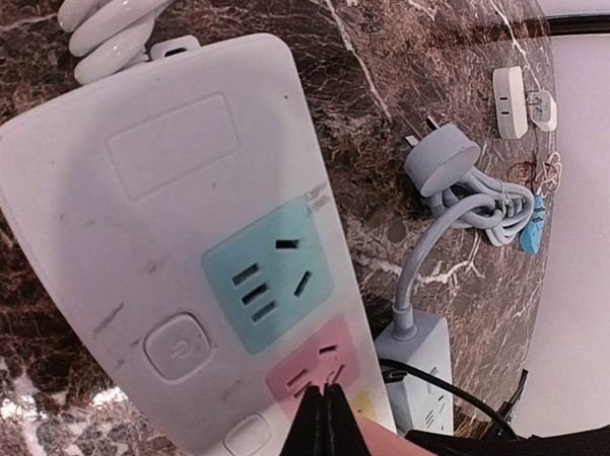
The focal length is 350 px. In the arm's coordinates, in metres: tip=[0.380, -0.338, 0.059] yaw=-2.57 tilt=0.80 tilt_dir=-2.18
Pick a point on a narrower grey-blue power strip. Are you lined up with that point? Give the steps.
Narrower grey-blue power strip: at (421, 365)
Where the gripper would land, going straight down: (298, 382)
Gap right in the picture ≈ 0.083 m
Gap up in the picture ≈ -0.036 m (as if seen from straight overhead; perspective puts the point's pixel above the landing spot)
Picture right, in the arm's axes = (cos(yaw), sin(yaw)) = (cos(-2.57), sin(-2.57)) = (-0.841, -0.541)
Picture up, in the arm's axes = (-sin(yaw), cos(yaw)) = (0.541, -0.841)
Move = gap right * picture right + gap up * picture up = 0.083 * (-0.841, -0.541) + (-0.036) * (0.541, -0.841) = (-0.089, -0.015) m
New position = tip + move = (0.380, -0.338) + (-0.089, -0.015) = (0.291, -0.353) m
Distance to move = sqrt((-0.089)^2 + (-0.015)^2) = 0.090 m
Lined up (within 0.02 m)? 0.090 >= 0.02, so no
